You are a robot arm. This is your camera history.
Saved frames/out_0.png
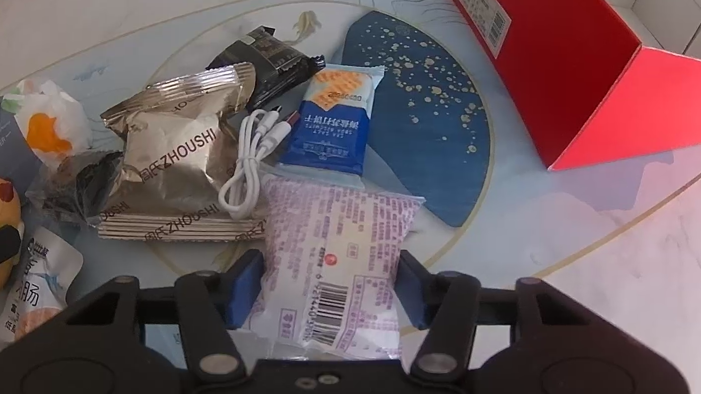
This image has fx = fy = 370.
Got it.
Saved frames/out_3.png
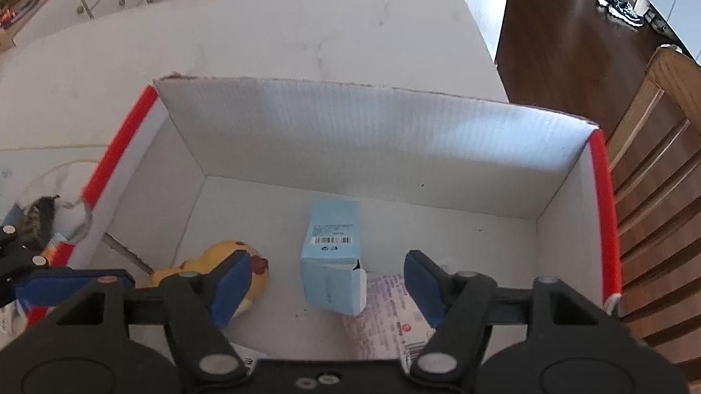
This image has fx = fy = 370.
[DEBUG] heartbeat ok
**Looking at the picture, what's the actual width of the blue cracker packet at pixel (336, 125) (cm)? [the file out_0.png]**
4.2 centimeters

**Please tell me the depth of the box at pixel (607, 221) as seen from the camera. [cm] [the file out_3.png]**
13.7 centimeters

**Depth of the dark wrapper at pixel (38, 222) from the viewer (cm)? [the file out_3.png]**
27.6 centimeters

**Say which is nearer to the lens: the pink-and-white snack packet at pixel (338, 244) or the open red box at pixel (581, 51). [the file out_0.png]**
The pink-and-white snack packet

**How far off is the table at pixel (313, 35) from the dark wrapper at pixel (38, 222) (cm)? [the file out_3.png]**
36.1 centimeters

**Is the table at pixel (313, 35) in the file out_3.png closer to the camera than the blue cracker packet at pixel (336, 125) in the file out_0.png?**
No

